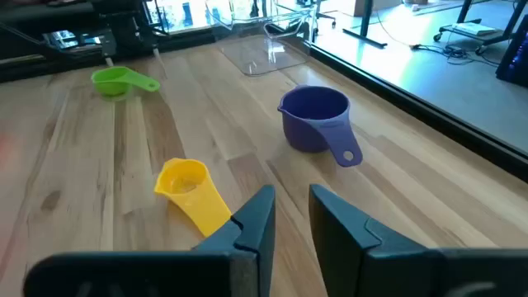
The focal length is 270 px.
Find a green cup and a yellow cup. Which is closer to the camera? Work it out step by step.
Green cup: at (112, 79), depth ≈ 50.5 cm
Yellow cup: at (184, 182), depth ≈ 29.9 cm
Compare the depths: 29.9 < 50.5
Answer: yellow cup
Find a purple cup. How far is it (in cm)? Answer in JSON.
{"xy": [314, 107], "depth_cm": 36.5}
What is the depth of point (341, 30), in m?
3.375
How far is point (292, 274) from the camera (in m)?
0.222
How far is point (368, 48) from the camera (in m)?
2.892
